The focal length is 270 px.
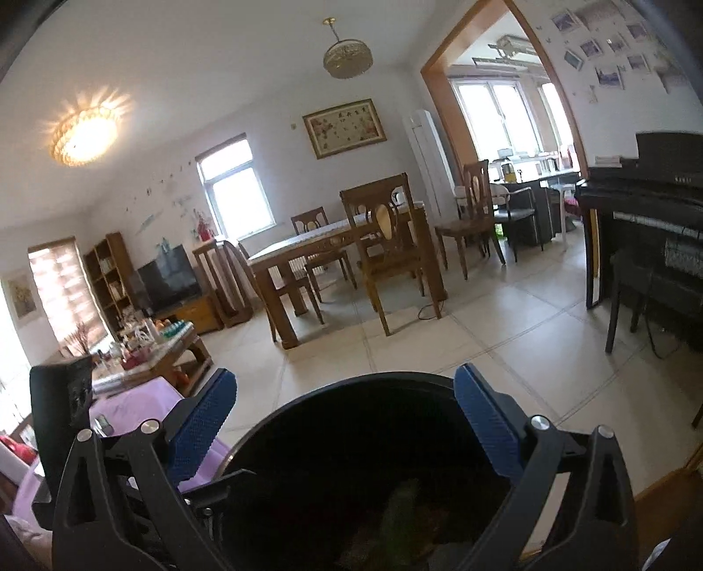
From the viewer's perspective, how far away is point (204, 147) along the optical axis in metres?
2.90

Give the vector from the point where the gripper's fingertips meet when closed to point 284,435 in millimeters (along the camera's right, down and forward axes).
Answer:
(-66, 115, 130)

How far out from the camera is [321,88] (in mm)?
2772

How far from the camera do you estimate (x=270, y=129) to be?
2916 millimetres

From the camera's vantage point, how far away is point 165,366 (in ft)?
5.23

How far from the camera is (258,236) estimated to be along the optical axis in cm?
328.2

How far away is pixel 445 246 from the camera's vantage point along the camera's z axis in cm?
311.0

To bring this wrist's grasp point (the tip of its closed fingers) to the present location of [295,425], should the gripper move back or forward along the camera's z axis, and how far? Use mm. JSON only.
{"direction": "forward", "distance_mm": 136}

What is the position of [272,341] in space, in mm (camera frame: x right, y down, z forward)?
(-635, 419, 2289)

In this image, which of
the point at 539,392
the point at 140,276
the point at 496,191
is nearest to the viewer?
the point at 539,392

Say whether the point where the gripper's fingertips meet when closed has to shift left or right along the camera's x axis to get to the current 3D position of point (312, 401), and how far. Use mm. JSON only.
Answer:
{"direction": "left", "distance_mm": 36}

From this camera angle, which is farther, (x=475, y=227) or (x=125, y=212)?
(x=125, y=212)

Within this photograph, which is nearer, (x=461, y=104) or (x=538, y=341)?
(x=538, y=341)

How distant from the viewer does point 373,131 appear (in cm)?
298.7

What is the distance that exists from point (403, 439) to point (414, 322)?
62.46 inches

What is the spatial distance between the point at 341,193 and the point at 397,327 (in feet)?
3.12

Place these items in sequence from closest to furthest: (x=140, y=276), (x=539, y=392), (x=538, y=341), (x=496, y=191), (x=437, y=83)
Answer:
1. (x=539, y=392)
2. (x=538, y=341)
3. (x=496, y=191)
4. (x=437, y=83)
5. (x=140, y=276)

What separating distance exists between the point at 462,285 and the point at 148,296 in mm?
3945

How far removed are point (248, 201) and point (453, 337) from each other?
2928 mm

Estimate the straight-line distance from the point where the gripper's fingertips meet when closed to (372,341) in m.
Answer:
1.67

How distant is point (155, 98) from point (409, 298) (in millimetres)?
4210

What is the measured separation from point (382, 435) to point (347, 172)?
3.30m

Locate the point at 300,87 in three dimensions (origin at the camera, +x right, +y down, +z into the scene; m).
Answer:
(-0.575, -2.681, 2.745)

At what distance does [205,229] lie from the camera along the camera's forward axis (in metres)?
2.92

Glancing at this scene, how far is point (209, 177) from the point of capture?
10.062ft

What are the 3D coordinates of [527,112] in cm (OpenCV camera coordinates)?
(280.6, -278.0, 273.3)

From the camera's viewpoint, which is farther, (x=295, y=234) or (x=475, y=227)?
(x=295, y=234)
